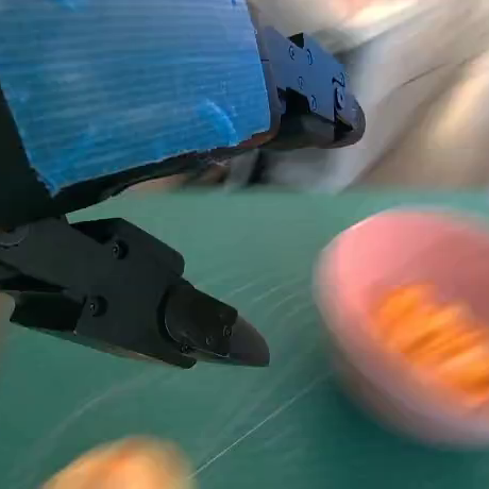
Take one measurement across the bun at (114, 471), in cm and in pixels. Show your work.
True size ≈ 8.1 cm
Endpoints: (58, 471), (190, 471)
Size in pixels = 190 - 58 = 132 px
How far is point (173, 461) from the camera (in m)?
0.28
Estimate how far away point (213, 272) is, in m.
0.42
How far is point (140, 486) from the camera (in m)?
0.23
